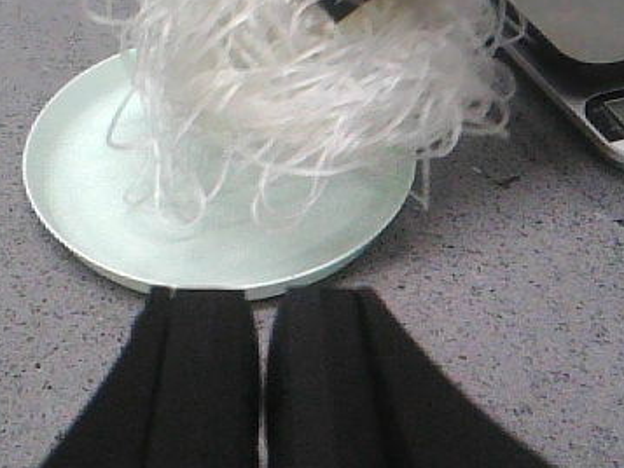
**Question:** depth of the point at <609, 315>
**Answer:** ~364 millimetres.

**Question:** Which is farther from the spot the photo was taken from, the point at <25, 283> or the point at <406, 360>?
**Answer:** The point at <25, 283>.

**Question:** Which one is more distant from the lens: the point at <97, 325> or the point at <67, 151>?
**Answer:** The point at <67, 151>.

